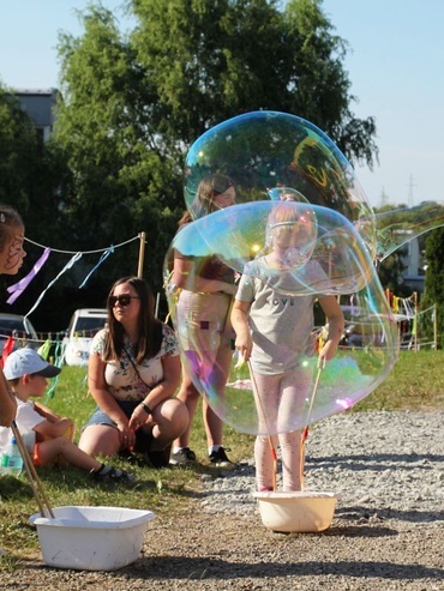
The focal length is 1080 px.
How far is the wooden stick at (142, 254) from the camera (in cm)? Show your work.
Edges: (142, 231), (141, 277)
True size ≈ 33.3 cm
Size in the image = √((142 - 141)² + (277 - 231)²) = 46 px
Distance = focal length · true size / size in the image = 1080 · 33.3 / 46 = 781.8 cm
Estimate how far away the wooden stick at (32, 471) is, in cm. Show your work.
Edges: (12, 422), (48, 518)
True size ≈ 41.5 cm
Size in the image = √((48 - 12)² + (518 - 422)²) = 103 px
Distance = focal length · true size / size in the image = 1080 · 41.5 / 103 = 435.1 cm
